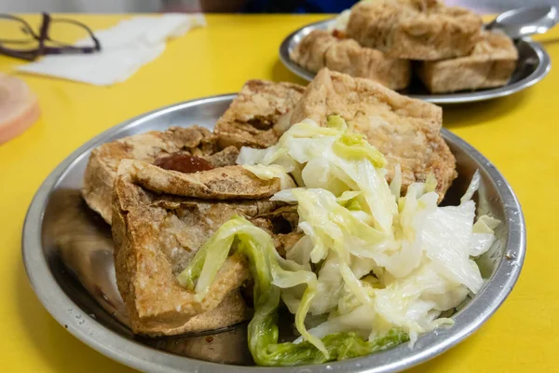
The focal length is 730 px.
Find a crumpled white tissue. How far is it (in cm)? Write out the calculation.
Location: (117, 49)
Edges: (19, 70), (203, 18)
Span in pixels = sqrt((203 - 19)^2 + (70 - 18)^2) = 191 px
Real span: about 16.1 cm
Distance = focal length * real span / span in pixels = 730 * 16.1 / 191 = 61.5 cm
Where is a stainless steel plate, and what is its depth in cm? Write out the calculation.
Location: (518, 81)
Edges: (279, 55), (542, 77)
Span in pixels = sqrt((542 - 279)^2 + (77 - 55)^2) = 264 px
Real span: about 18.4 cm
Distance = focal length * real span / span in pixels = 730 * 18.4 / 264 = 50.9 cm
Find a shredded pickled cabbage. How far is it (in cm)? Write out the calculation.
Location: (349, 250)
Edges: (207, 244), (486, 250)
Span in pixels = sqrt((486 - 207)^2 + (250 - 244)^2) = 279 px
Real span: about 10.8 cm
Distance = focal length * real span / span in pixels = 730 * 10.8 / 279 = 28.3 cm
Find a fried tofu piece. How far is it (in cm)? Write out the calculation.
Location: (170, 252)
Edges: (132, 160), (205, 328)
Span in pixels = sqrt((205 - 132)^2 + (328 - 160)^2) = 183 px
Real span: about 7.0 cm
Distance = focal length * real span / span in pixels = 730 * 7.0 / 183 = 27.9 cm
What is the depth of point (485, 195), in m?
0.337
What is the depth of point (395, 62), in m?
0.482
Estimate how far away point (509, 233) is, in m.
0.303
